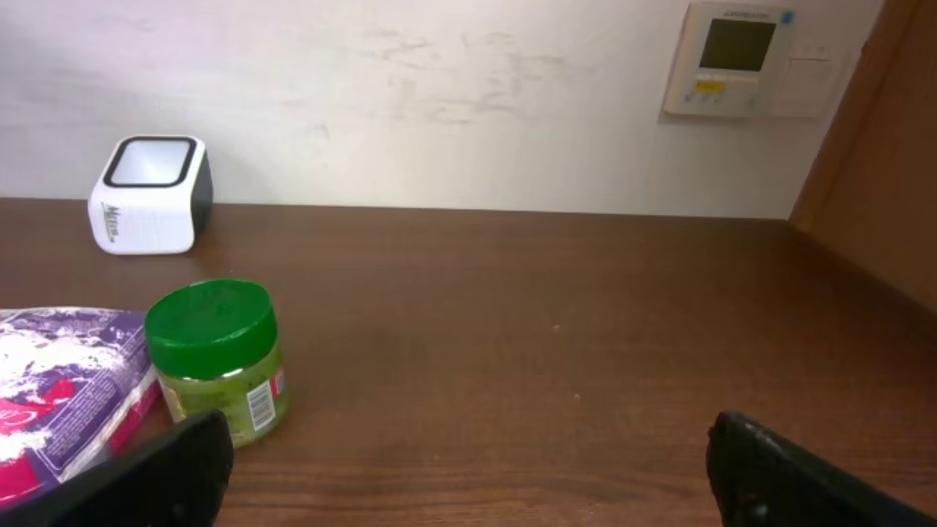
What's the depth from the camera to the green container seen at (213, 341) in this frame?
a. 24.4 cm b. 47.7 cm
a
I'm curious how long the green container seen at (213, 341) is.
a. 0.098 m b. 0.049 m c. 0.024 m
a
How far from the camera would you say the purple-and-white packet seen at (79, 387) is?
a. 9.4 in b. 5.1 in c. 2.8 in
a
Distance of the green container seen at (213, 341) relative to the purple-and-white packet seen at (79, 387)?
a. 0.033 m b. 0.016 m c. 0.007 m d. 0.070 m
d
